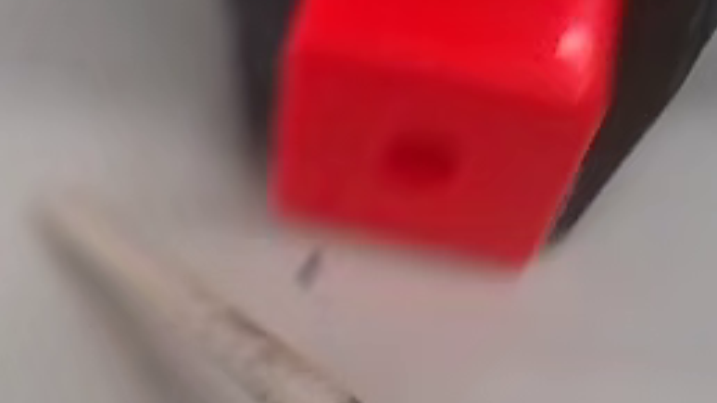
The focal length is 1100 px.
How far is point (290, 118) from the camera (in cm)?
10.8
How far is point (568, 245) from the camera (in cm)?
12.4
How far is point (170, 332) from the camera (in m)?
0.12
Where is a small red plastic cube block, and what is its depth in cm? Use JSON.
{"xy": [454, 26], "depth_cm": 10.0}
